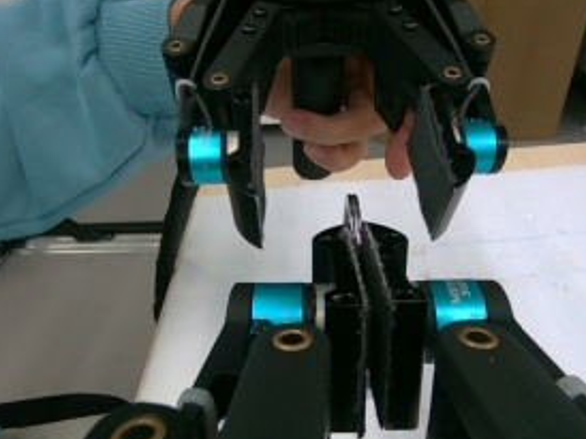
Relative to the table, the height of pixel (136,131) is 188 mm.
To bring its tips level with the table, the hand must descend 223 mm.
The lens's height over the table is 300 mm.
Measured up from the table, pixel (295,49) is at 248 mm.
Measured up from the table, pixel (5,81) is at 224 mm.
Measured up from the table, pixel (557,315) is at 0 mm.
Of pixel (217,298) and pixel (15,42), pixel (217,298) is lower.
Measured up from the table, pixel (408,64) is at 247 mm.
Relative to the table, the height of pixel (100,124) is 196 mm.
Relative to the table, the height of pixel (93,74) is 224 mm.
